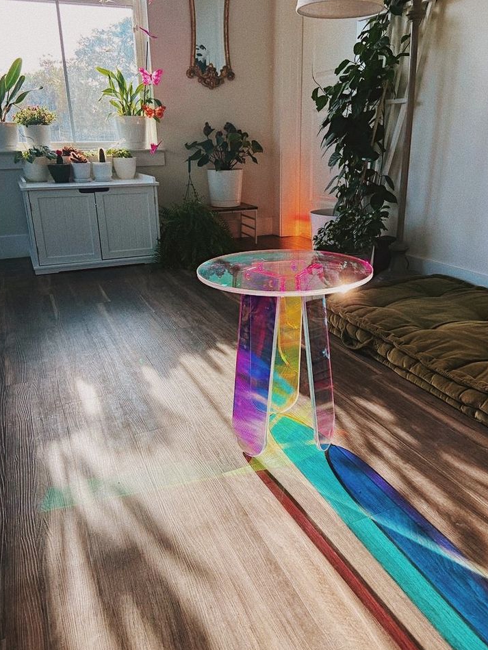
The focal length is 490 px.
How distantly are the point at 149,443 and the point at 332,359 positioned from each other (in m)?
0.92

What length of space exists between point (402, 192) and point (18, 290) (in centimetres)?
250

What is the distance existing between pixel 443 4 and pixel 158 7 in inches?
84.5

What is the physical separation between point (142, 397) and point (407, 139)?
2270 mm

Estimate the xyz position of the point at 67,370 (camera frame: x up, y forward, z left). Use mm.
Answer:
(-191, 2065, 741)

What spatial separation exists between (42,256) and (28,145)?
3.31 feet

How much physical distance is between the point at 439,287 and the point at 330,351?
82 centimetres

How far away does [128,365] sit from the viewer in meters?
2.11

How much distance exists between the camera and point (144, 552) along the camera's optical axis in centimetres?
115

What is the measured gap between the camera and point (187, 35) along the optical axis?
12.9 feet

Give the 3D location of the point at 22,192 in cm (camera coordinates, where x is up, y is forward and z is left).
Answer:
(99, 368, 166)

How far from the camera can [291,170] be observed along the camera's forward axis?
4435 millimetres

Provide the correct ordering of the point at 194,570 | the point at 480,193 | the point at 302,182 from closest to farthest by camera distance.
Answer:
the point at 194,570 < the point at 480,193 < the point at 302,182

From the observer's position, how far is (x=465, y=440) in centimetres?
153

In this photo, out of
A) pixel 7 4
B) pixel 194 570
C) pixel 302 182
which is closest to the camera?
pixel 194 570

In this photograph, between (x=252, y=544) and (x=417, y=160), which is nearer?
(x=252, y=544)

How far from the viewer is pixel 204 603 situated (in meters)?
1.02

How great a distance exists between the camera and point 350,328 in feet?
7.33

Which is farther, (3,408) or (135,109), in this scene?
(135,109)

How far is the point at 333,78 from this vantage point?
376 cm

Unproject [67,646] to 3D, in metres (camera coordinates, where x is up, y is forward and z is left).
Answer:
(-0.62, 0.94, 0.34)

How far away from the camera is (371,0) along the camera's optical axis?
7.86 feet

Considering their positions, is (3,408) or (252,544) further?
(3,408)
